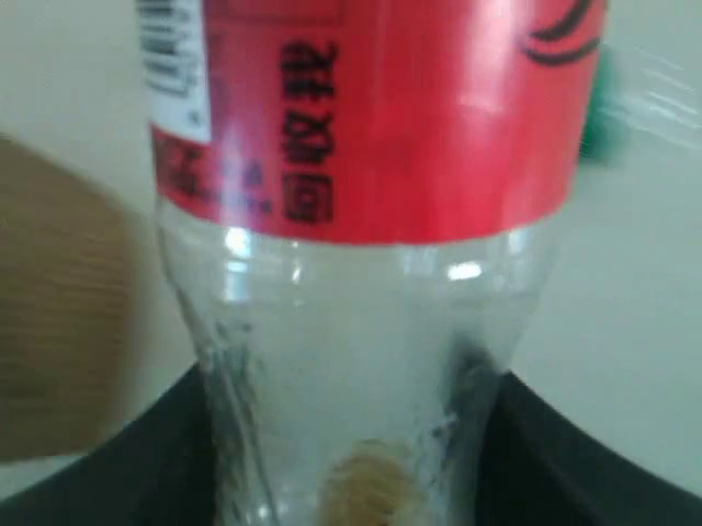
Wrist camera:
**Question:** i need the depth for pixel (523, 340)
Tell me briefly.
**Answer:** 31.9 cm, roughly.

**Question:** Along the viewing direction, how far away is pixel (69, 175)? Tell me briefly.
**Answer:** About 35.7 cm from the camera.

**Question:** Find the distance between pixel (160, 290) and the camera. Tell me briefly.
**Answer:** About 37.1 cm from the camera.

